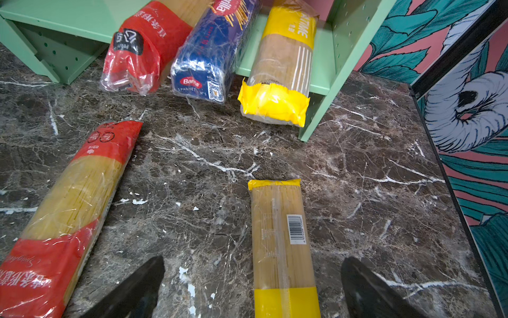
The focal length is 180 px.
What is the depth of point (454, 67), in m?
0.466
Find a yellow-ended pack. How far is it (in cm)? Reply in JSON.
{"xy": [284, 283], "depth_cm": 22.1}
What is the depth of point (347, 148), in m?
0.373
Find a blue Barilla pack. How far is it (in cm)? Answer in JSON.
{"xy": [209, 56], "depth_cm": 18.5}
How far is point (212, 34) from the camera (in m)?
0.202
